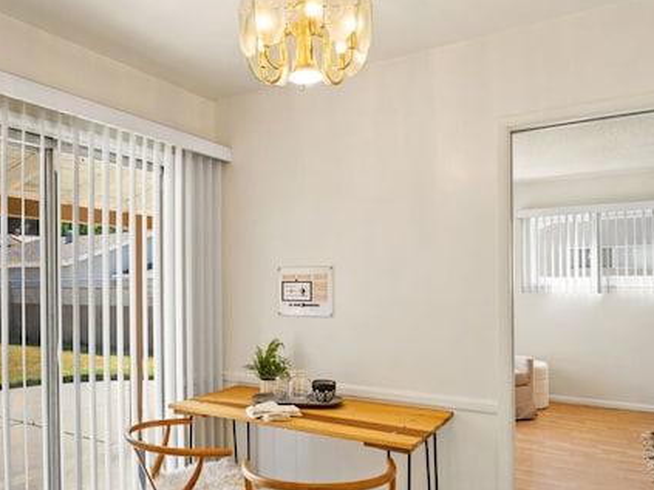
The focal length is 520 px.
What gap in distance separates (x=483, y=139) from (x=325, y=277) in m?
1.08

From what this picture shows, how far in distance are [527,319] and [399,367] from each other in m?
4.30

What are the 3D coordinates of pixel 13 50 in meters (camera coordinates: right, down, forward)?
(-1.38, -0.86, 2.25)

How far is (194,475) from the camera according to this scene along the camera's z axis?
203 centimetres

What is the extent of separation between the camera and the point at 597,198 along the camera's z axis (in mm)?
6238

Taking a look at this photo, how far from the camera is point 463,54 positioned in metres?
2.70

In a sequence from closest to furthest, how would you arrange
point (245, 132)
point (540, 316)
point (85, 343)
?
point (85, 343)
point (245, 132)
point (540, 316)

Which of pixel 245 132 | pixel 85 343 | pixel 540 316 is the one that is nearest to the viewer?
pixel 85 343

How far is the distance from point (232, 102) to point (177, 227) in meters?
0.91

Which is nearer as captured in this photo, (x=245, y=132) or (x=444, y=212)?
(x=444, y=212)

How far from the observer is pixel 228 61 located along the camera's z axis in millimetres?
2819

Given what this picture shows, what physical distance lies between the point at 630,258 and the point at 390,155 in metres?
4.35

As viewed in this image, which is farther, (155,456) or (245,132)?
(245,132)

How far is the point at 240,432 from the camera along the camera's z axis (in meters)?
3.15

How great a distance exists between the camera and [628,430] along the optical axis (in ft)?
16.7

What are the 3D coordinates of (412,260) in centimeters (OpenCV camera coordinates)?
(43, 8, 275)

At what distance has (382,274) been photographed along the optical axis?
2.82m

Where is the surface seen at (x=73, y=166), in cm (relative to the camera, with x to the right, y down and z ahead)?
(-121, -37, 242)

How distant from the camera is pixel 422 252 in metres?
2.72

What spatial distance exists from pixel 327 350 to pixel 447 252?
866mm

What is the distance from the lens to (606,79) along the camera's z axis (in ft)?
7.94

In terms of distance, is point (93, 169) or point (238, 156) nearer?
point (93, 169)

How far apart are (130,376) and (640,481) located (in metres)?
3.58
